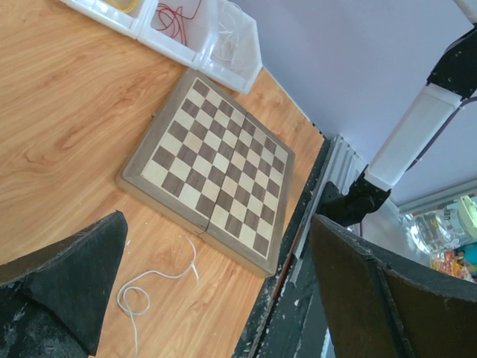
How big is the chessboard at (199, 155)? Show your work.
Actual span: about 28.3 cm
Endpoints: (151, 124), (285, 210)
Apparent span = sqrt((285 - 151)^2 + (210 - 124)^2) = 159 px
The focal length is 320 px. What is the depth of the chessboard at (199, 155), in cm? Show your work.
Depth = focal length * actual span / apparent span = 320 * 28.3 / 159 = 57.0 cm
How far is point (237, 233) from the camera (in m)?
0.504
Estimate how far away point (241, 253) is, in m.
0.495
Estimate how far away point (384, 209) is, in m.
0.896
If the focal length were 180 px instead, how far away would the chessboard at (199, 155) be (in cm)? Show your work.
Depth = focal length * actual span / apparent span = 180 * 28.3 / 159 = 32.0 cm
